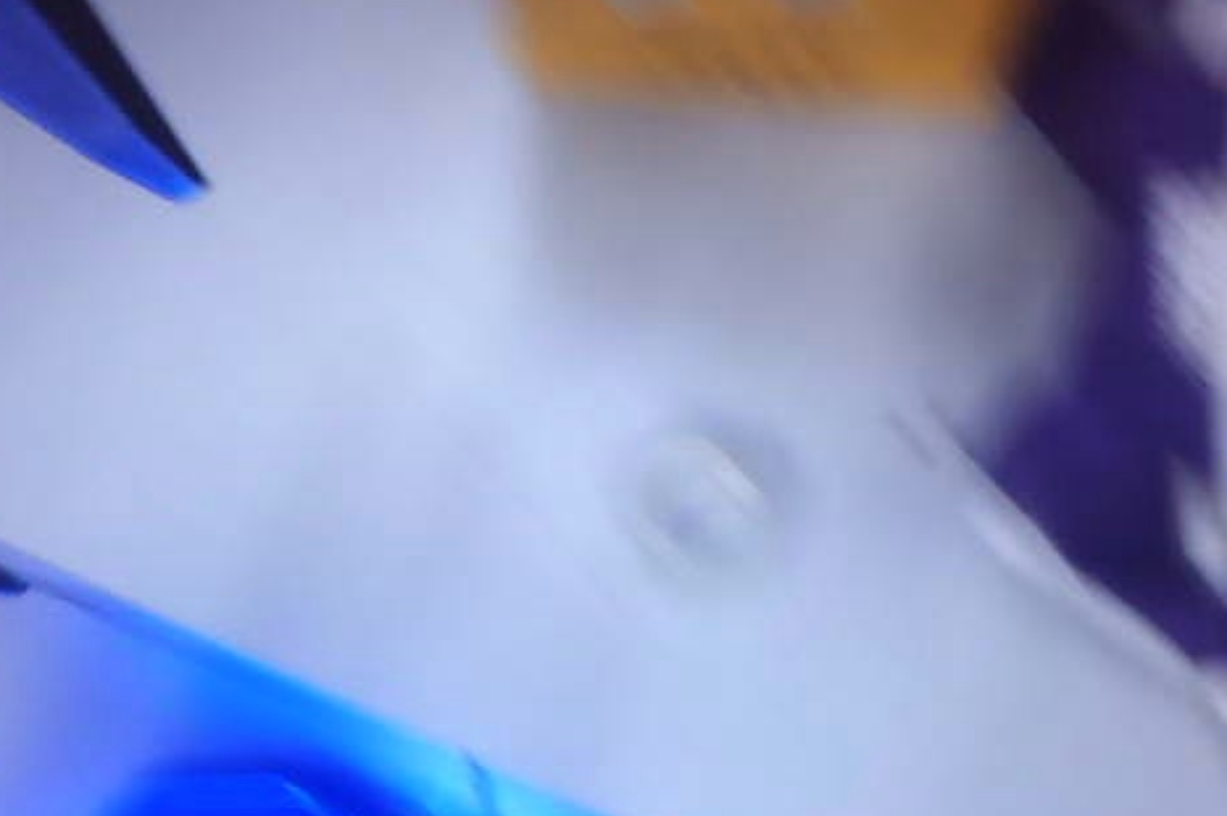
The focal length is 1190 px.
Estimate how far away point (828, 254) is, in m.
0.378
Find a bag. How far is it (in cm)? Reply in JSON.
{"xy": [764, 6], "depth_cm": 32.2}
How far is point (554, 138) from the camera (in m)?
0.396
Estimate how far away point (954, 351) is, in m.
0.368
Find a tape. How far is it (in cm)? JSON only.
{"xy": [699, 496], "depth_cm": 37.5}
